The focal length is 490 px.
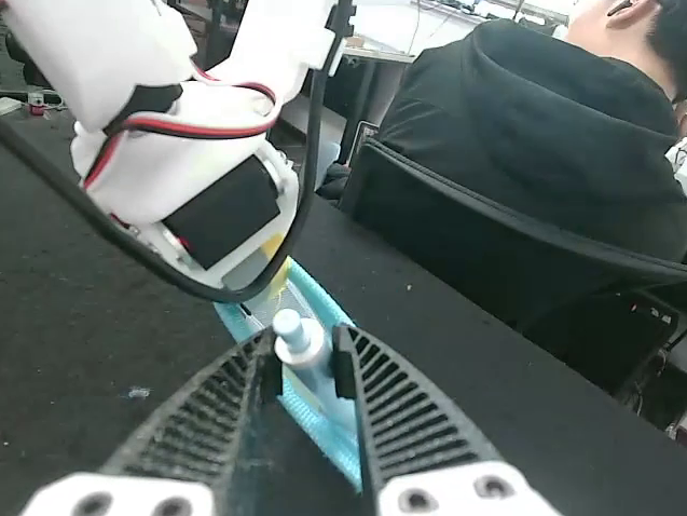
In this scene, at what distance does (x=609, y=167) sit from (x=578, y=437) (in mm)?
323

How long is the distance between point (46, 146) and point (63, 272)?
0.220 metres

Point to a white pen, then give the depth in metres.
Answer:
(288, 328), 0.118 metres

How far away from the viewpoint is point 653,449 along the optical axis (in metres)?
0.408

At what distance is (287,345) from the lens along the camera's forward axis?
12.3 centimetres

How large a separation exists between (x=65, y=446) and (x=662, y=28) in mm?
768

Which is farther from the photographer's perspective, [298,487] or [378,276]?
[378,276]

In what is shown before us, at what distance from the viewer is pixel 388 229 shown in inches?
24.44

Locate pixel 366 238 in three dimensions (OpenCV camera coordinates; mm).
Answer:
(26, -23, 551)

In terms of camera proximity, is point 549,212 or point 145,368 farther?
point 549,212

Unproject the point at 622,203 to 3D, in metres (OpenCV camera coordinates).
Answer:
(0.332, -0.065, 0.586)

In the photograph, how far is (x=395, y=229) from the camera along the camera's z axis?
2.026ft

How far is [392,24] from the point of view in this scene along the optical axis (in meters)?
2.530

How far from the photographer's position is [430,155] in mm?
604

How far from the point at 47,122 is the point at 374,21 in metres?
2.318

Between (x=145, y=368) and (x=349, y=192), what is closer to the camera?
(x=145, y=368)

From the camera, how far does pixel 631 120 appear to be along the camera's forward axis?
22.79 inches

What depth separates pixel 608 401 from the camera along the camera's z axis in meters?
0.443
